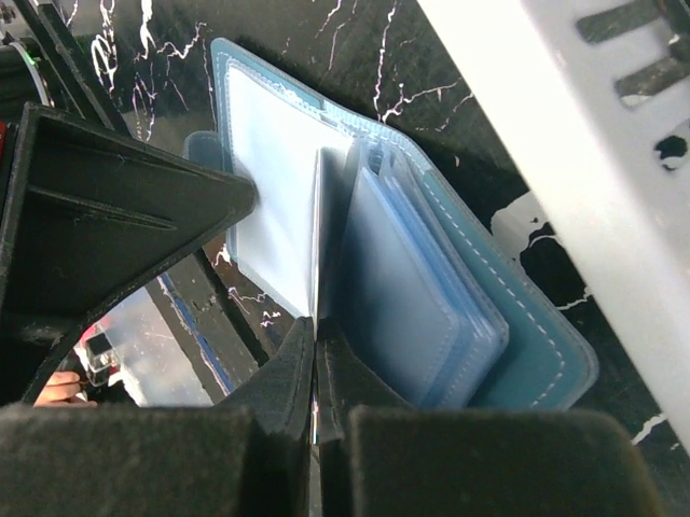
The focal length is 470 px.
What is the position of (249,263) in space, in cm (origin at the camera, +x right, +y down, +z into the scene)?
(-4.3, 0.2, 21.0)

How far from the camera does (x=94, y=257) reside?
5.70 inches

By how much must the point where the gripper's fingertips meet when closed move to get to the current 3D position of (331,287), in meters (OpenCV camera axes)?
(0.005, -0.011, 0.004)

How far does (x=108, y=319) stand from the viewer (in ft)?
2.06

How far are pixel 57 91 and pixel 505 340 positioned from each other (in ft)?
1.14

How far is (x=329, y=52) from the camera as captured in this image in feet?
0.43

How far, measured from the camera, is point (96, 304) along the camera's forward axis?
145 mm

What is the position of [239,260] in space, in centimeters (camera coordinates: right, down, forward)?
(-4.9, 0.1, 21.6)

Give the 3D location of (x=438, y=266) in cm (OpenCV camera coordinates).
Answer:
(2.3, 0.2, 12.0)

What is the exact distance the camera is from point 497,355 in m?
0.11

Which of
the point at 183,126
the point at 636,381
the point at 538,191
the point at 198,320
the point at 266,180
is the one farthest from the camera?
the point at 198,320

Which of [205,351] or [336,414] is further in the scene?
[205,351]

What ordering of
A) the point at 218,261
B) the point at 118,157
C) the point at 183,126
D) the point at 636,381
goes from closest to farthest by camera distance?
the point at 636,381 < the point at 118,157 < the point at 183,126 < the point at 218,261

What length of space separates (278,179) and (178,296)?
0.669 feet

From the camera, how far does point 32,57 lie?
0.32 m

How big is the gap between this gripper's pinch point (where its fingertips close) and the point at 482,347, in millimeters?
55

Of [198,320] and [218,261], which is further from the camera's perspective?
[198,320]

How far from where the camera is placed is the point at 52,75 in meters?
0.32

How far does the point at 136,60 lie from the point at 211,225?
0.382 feet

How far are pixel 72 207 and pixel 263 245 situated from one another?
74 mm

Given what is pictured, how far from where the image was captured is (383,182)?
0.425ft

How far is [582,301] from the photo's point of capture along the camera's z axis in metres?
0.11

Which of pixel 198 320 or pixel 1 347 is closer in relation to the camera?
pixel 1 347

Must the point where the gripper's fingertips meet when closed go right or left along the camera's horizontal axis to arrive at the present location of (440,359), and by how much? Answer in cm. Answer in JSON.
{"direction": "right", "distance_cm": 3.4}

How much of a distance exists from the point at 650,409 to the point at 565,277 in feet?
0.12

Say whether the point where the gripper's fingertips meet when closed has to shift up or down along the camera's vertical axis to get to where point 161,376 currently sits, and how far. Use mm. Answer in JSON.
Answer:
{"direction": "down", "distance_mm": 108}
